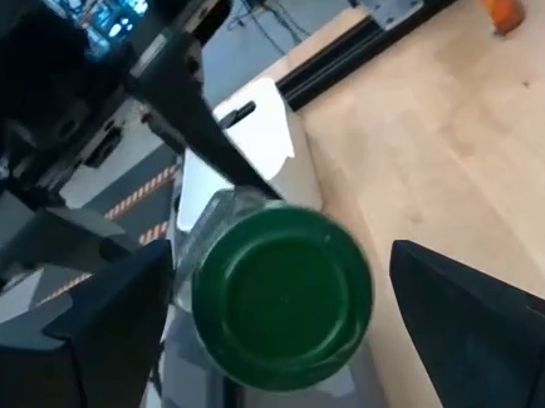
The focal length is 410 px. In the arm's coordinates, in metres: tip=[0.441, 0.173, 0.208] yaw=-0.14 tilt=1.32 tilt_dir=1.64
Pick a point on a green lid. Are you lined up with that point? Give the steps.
Green lid: pixel (283, 284)
Going straight down, the gripper lands at: (285, 259)
Error right in the image: about 0.004 m
Error up in the image: about -0.016 m
Image right, in the arm's axes = (cos(yaw), sin(yaw)) = (cos(-0.14), sin(-0.14)) = (0.990, -0.140)
Image up, in the arm's axes = (-sin(yaw), cos(yaw)) = (0.140, 0.990)
Move = error right * image right + error up * image up = 0.004 * (0.990, -0.140) + (-0.016) * (0.140, 0.990) = (0.002, -0.016) m
New position = tip + move = (0.441, 0.173) + (0.002, -0.016) = (0.443, 0.157) m
Length of the move = sqrt(0.002^2 + (-0.016)^2) = 0.016 m
Lined up (within 0.02 m)? 0.016 < 0.02, so yes
